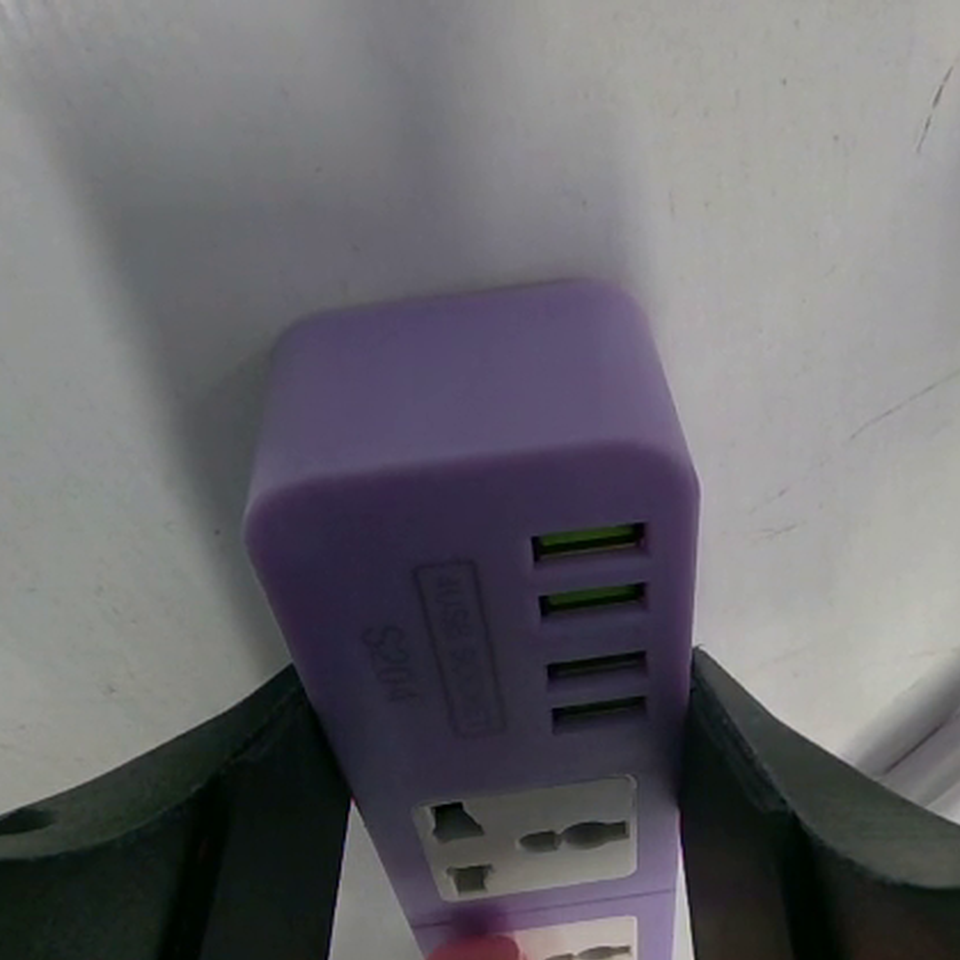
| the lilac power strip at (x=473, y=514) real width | 4.6 centimetres. |
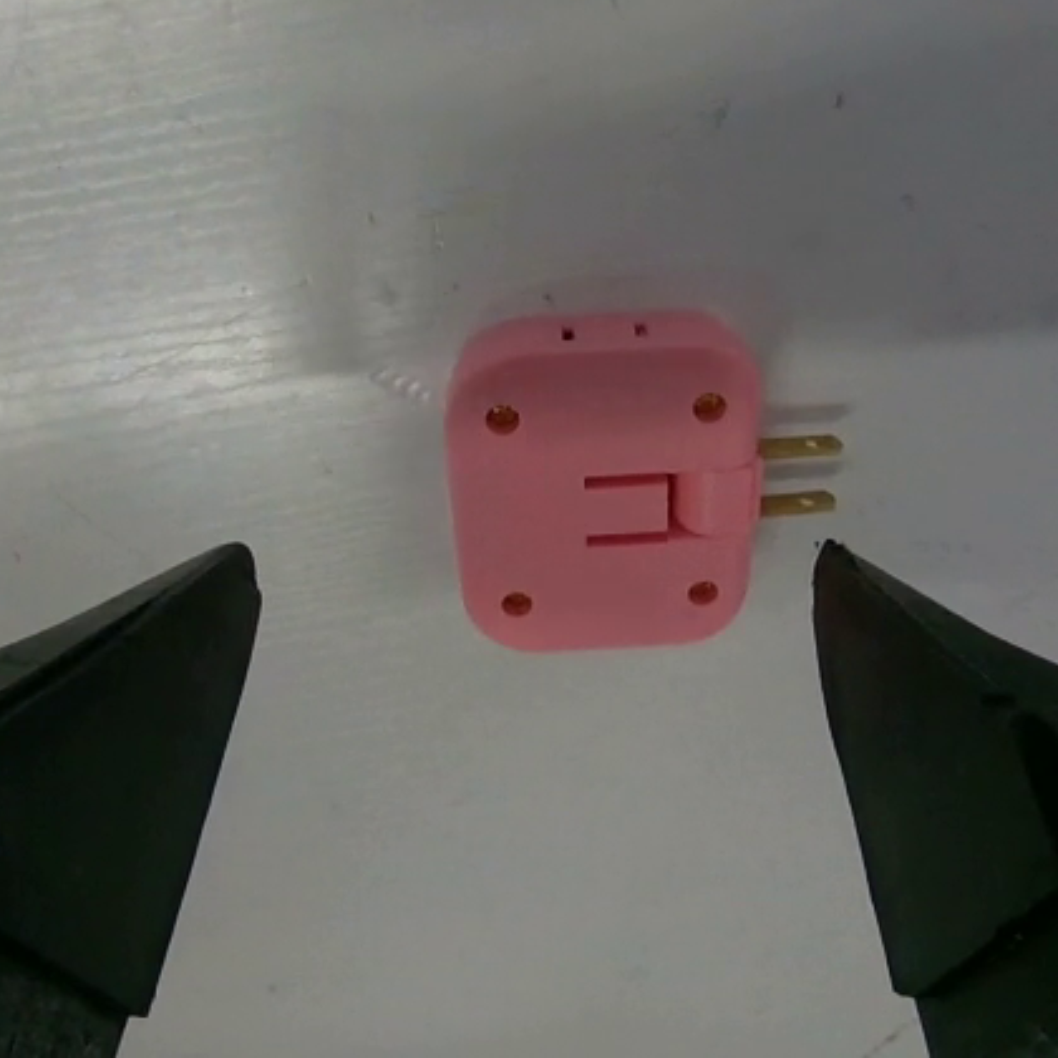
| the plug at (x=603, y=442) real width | 5.7 centimetres. |
